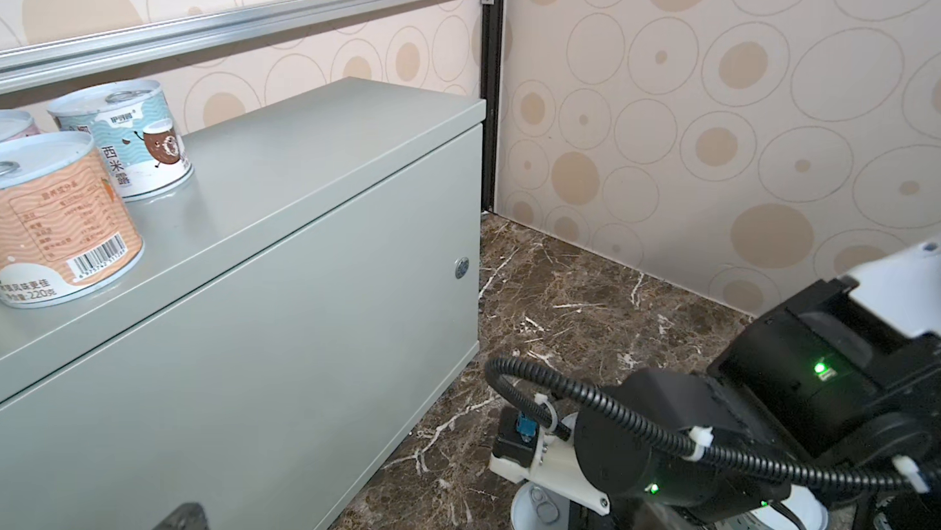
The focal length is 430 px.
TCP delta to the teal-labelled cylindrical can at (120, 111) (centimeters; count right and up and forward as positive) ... -20, 5, 25
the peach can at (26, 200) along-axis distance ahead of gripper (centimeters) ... 14
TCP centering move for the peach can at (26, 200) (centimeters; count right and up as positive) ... -18, 3
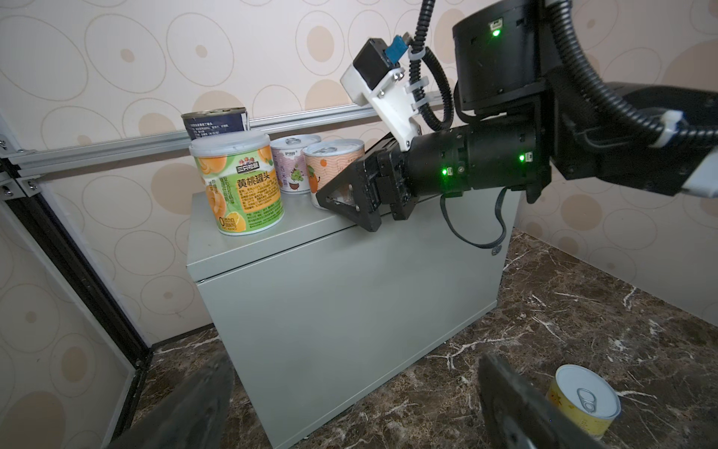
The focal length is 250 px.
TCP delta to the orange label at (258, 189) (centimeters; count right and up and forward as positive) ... -10, 0, 18
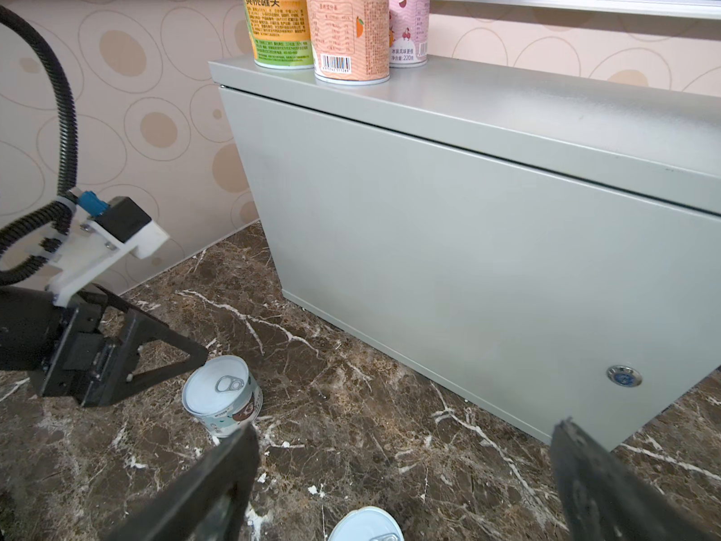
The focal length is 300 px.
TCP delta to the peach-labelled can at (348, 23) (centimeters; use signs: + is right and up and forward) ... -4, 14, 25
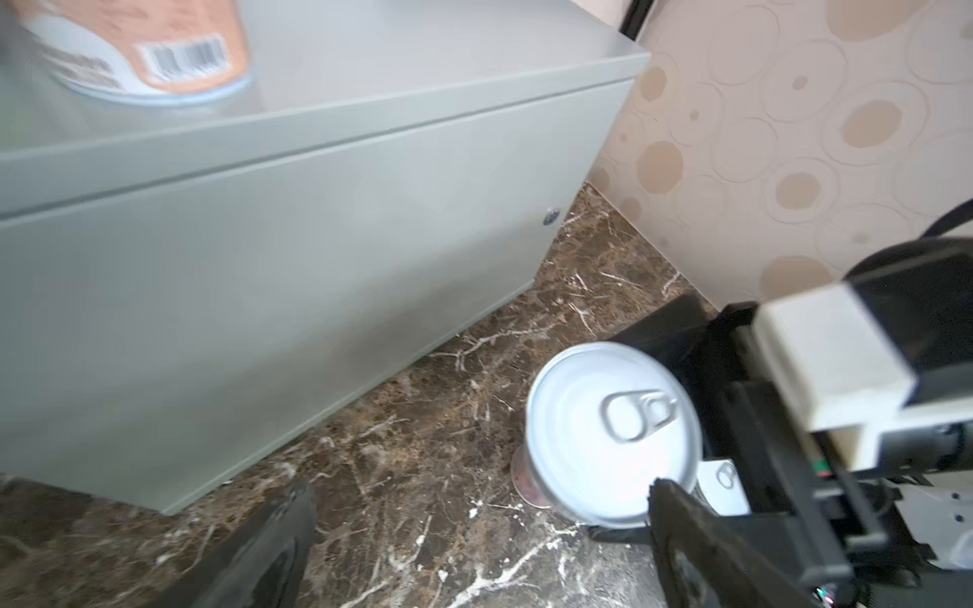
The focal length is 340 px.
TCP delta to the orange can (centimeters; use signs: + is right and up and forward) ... -13, 11, 9
